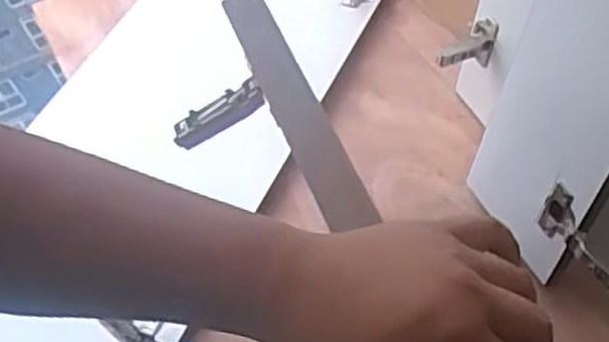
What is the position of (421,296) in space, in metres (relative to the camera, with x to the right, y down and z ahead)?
(0.053, 0.056, 0.336)

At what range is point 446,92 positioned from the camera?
92.0cm

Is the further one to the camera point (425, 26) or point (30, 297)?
point (425, 26)

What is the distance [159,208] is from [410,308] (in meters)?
0.140

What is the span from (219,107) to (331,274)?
0.226 meters

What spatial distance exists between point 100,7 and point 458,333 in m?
0.920

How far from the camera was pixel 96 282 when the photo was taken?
40.4 cm

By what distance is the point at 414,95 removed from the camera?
3.047ft

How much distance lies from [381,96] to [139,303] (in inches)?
23.11

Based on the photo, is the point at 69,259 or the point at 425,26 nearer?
the point at 69,259

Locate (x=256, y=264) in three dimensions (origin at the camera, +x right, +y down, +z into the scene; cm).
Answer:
(-2.2, 4.5, 37.5)

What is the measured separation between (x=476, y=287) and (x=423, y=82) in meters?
0.612

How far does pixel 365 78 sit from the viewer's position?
3.090 ft

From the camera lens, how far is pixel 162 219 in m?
0.397

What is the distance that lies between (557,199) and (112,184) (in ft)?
1.422

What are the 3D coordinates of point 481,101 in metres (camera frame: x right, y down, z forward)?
(0.213, -0.084, 0.889)

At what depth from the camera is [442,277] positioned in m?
0.342

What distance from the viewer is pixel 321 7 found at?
107.4 cm

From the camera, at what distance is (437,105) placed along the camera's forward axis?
0.920m

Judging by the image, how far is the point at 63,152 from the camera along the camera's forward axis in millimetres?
406
